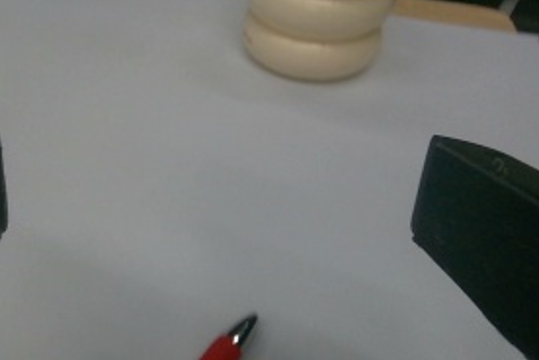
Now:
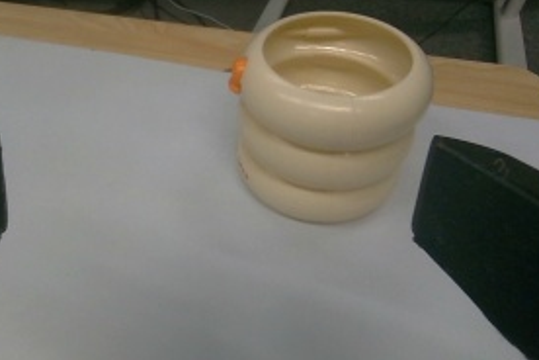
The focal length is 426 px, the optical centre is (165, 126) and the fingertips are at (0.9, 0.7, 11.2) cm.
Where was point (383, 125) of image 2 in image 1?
out of view
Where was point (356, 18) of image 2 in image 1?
out of view
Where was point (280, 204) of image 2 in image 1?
[281, 63]
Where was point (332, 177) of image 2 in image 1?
[328, 23]
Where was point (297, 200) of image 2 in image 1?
[297, 55]
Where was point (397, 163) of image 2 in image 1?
[381, 18]
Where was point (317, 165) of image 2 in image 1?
[314, 11]
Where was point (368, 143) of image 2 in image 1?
out of view
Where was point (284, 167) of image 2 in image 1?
[285, 17]
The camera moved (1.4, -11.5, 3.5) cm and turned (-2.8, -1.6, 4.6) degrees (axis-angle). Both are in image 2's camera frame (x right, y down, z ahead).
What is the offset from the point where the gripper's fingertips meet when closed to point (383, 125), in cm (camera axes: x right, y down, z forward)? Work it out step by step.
In image 1: out of view, so can't triangulate
Estimated depth: about 20.7 cm
Right of the camera = (x - centre x) * depth / focal length = (383 - 165) * 20.7 / 426 = 10.6 cm
Down from the camera = (y - centre y) * depth / focal length = (125 - 126) * 20.7 / 426 = 0.0 cm
From the fingertips = (right, down, depth) - fingertips = (10.6, 0.0, 20.7) - (0.9, 0.7, 11.2) = (9.7, -0.7, 9.5) cm
Between the fingers? no
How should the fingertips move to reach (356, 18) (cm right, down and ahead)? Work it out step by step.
In image 1: out of view, so can't triangulate
Estimated depth: about 25.7 cm
Right of the camera = (x - centre x) * depth / focal length = (356 - 165) * 25.7 / 426 = 11.5 cm
Down from the camera = (y - centre y) * depth / focal length = (18 - 126) * 25.7 / 426 = -6.5 cm
From the fingertips = (right, down, depth) - fingertips = (11.5, -6.5, 25.7) - (0.9, 0.7, 11.2) = (10.6, -7.2, 14.5) cm
Between the fingers? no
